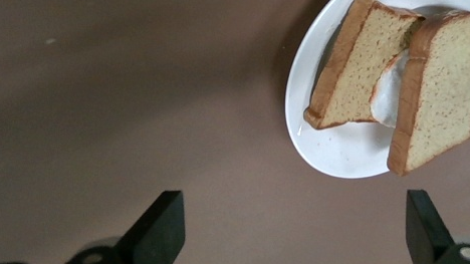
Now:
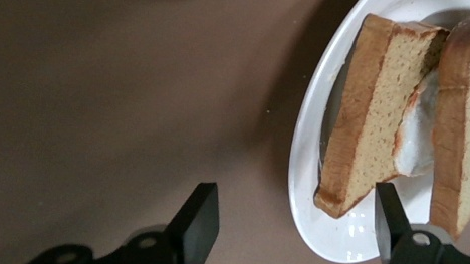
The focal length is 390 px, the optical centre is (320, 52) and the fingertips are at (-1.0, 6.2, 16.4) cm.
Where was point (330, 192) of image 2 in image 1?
[315, 111]
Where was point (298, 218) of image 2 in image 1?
[289, 121]
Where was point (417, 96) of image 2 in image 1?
[394, 62]
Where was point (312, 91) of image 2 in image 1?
[309, 34]
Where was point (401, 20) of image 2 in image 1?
[393, 4]
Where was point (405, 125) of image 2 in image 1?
[381, 81]
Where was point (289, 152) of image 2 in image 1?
[288, 72]
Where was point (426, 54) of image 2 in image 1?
[406, 32]
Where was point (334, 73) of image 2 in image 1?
[331, 28]
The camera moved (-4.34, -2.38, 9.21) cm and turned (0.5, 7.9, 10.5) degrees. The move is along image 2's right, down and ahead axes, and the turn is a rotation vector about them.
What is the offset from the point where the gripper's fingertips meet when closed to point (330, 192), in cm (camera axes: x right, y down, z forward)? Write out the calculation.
Same point in image 1: (315, 111)
Lens distortion: small
Corrected for the turn = (315, 111) rotated by (-0.5, -7.9, -10.5) degrees = (272, 120)
Shift in y = 120 - 192 = -72 px
Pixels from centre = 120 - 52 = 68 px
Depth = (focal length * move down - pixels from centre * move ahead) / shift = (390 * (-2.38) - 68 * 9.21) / (-72) = (-928.2 - 626.28) / (-72) = -1554.48 / (-72) = 21.6 cm
Right of the camera = (x - centre x) * depth / focal length = (330 - 320) * 21.6 / 390 = 0.6 cm
Down from the camera = (y - centre y) * depth / focal length = (192 - 52) * 21.6 / 390 = 7.8 cm
From the fingertips = (right, down, depth) - fingertips = (0.6, 7.8, 21.6) - (-1.0, 6.2, 16.4) = (1.6, 1.6, 5.2) cm
Is that point where the fingertips would close? no
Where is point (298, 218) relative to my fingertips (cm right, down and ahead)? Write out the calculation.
Same point in image 1: (289, 121)
Lens distortion: small
Corrected for the turn = (289, 121) rotated by (-0.5, -7.9, -10.5) degrees = (248, 135)
Shift in y = 135 - 218 = -83 px
Pixels from centre = 135 - 52 = 83 px
Depth = (focal length * move down - pixels from centre * move ahead) / shift = (390 * (-2.38) - 83 * 9.21) / (-83) = (-928.2 - 764.43) / (-83) = -1692.63 / (-83) = 20.4 cm
Right of the camera = (x - centre x) * depth / focal length = (298 - 320) * 20.4 / 390 = -1.2 cm
Down from the camera = (y - centre y) * depth / focal length = (218 - 52) * 20.4 / 390 = 8.7 cm
From the fingertips = (right, down, depth) - fingertips = (-1.2, 8.7, 20.4) - (-1.0, 6.2, 16.4) = (-0.2, 2.5, 4.0) cm
Is that point where the fingertips would close? no
